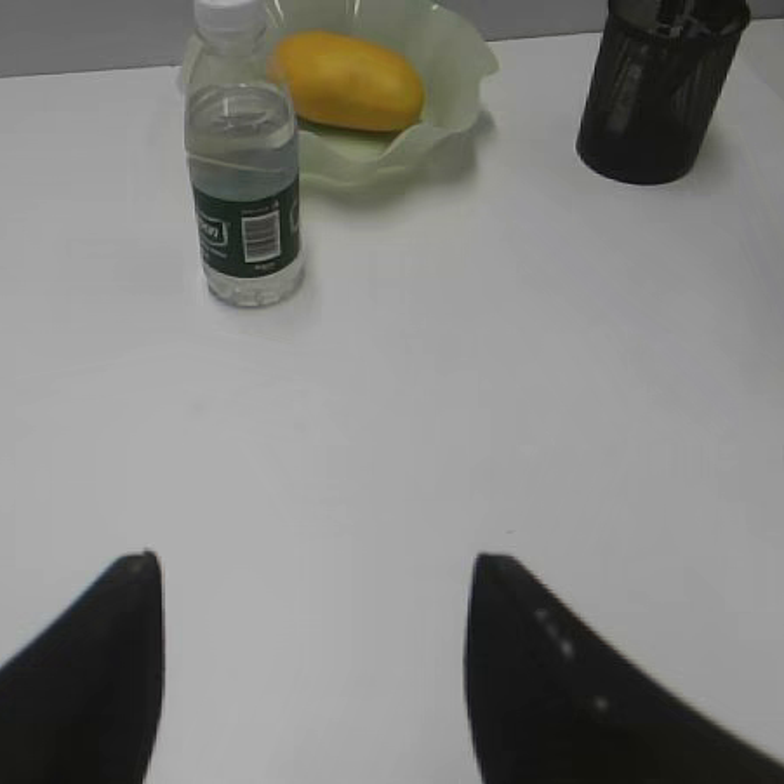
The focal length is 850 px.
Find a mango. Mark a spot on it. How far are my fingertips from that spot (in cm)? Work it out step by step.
Where the fingertips would meet: pixel (314, 638), depth ≈ 12.0 cm
Mango: pixel (350, 82), depth ≈ 58.0 cm
Ahead = object depth - fingertip depth = 58.0 - 12.0 = 46.0 cm
Right of the fingertips ≈ 3.5 cm
Down from the fingertips ≈ -24.1 cm
Straight-line distance = √(ahead² + right² + down²) = √(46.0² + 3.5² + (-24.1)²) = 52.0 cm
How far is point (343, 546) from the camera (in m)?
0.395
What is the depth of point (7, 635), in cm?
37.1
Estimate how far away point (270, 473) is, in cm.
42.3
